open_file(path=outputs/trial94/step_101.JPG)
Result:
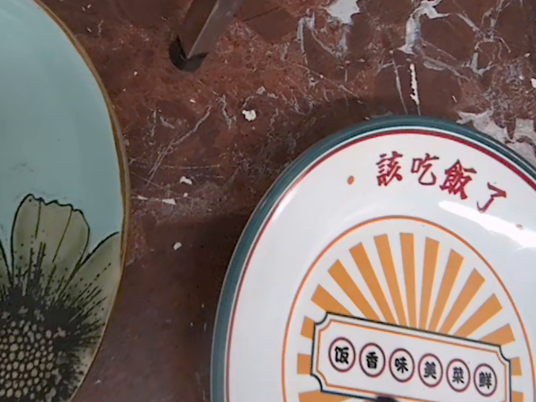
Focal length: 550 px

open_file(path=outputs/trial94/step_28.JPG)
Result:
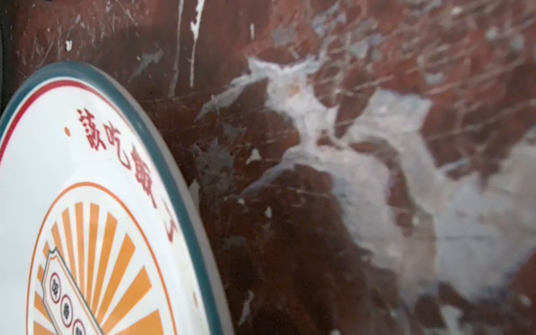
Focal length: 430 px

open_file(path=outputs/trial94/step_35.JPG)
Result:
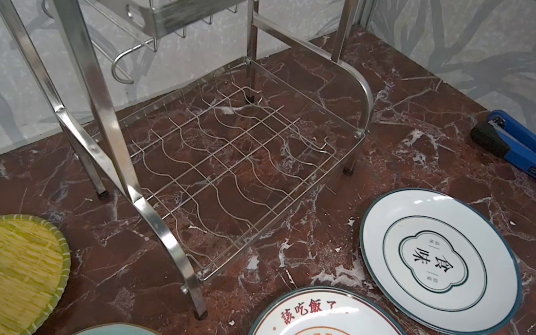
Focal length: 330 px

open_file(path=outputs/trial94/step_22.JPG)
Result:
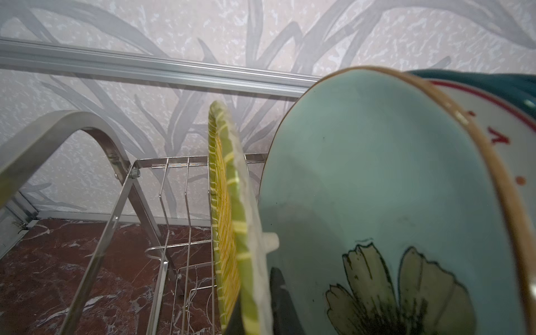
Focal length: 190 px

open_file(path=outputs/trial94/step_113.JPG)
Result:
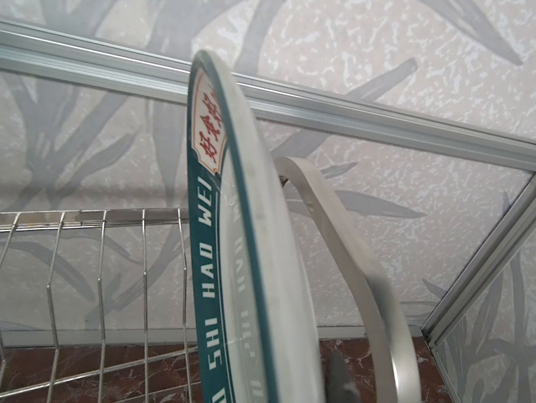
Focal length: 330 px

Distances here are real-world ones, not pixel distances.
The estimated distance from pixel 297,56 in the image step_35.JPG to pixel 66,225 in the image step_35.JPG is 55.4 cm.
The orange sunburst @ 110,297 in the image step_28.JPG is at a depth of 14.5 cm.
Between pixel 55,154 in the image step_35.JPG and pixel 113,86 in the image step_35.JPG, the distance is 15.8 cm.
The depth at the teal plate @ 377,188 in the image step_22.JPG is 9.5 cm.
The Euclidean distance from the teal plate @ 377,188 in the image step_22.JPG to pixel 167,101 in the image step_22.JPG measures 38.2 cm.
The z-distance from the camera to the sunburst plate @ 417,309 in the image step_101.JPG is 26.5 cm.
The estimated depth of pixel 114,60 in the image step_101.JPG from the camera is 22.6 cm.
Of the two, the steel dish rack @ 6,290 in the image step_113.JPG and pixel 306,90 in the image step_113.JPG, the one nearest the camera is pixel 306,90 in the image step_113.JPG.
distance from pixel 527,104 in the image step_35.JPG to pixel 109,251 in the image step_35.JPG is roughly 78.6 cm
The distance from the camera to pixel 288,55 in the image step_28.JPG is 10.5 cm.
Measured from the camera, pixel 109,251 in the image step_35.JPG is 41.7 cm away.
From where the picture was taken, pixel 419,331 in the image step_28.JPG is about 8.3 cm away.
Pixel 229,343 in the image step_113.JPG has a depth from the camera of 18.5 cm.
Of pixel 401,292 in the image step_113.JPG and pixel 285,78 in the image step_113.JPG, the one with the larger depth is pixel 401,292 in the image step_113.JPG.
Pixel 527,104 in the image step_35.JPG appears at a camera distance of 67.9 cm.
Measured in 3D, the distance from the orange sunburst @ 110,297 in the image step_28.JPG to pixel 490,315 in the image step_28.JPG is 11.6 cm.
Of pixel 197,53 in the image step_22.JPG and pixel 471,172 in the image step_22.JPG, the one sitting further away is pixel 197,53 in the image step_22.JPG.
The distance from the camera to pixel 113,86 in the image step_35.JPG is 59.9 cm.
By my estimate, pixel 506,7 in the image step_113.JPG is 30.5 cm from the camera.
